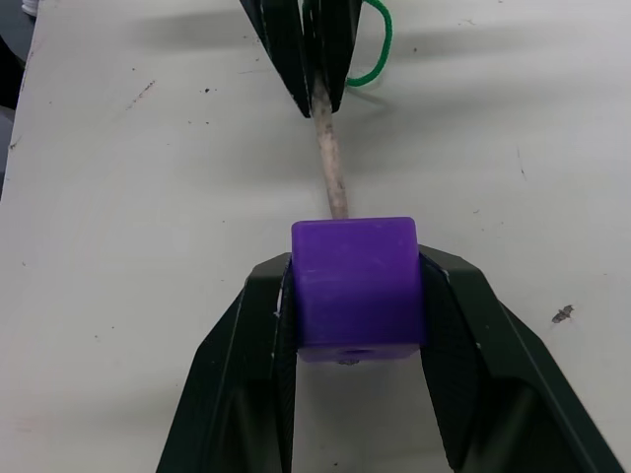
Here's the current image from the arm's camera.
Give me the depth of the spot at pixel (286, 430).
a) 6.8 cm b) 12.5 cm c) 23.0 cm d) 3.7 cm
a
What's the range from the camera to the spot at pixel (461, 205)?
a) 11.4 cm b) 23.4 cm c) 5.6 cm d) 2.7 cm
a
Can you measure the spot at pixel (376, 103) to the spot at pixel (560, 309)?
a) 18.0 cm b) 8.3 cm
b
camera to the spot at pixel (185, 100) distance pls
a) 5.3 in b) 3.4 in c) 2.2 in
a
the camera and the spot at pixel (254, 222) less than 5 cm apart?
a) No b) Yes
a
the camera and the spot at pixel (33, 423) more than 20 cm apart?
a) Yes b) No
b
